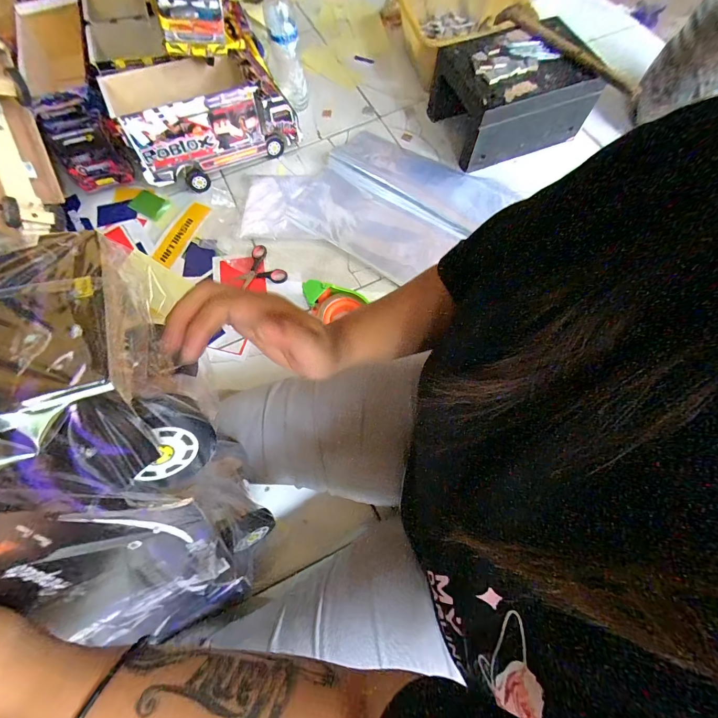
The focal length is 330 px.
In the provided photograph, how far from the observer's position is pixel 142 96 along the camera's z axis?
62.6 centimetres

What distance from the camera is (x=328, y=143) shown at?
0.783 meters

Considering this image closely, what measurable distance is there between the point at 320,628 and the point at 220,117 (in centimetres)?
81.3

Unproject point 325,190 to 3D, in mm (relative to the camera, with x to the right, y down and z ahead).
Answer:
(-73, -362, 713)

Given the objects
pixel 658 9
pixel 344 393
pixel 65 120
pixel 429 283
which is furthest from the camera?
pixel 658 9

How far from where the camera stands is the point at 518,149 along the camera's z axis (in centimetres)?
74.0

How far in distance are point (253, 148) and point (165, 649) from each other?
79.6cm

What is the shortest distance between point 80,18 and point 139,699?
1076mm

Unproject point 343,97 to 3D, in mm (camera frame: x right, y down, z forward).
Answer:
(-39, -640, 816)

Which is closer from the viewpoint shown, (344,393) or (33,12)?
(344,393)

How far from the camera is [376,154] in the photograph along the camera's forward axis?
0.733m

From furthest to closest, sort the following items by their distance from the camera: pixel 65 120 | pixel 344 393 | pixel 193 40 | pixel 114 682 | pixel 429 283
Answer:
1. pixel 65 120
2. pixel 193 40
3. pixel 344 393
4. pixel 429 283
5. pixel 114 682

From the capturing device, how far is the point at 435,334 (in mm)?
359

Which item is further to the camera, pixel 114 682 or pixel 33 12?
pixel 33 12

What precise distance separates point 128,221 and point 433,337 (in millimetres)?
731

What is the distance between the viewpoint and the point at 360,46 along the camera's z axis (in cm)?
92.9

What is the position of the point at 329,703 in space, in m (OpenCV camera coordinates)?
(-0.018, 0.206, 0.200)

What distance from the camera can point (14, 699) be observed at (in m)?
0.170

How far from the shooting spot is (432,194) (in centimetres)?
70.0

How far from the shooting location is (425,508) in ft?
1.221

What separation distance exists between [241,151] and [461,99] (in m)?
0.476

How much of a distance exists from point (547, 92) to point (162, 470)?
0.869 m
